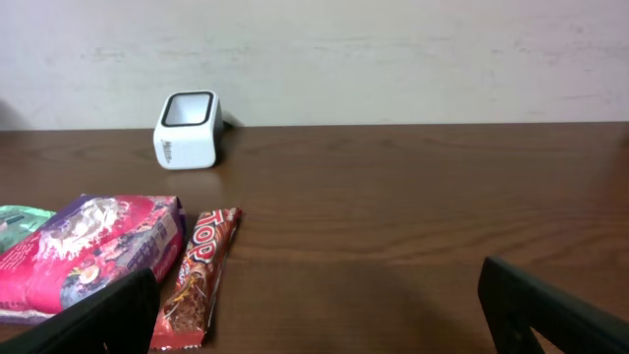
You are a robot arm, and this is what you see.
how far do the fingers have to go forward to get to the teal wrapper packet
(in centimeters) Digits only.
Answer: 20.7
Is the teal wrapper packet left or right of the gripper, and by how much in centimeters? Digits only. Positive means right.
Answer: -30.3
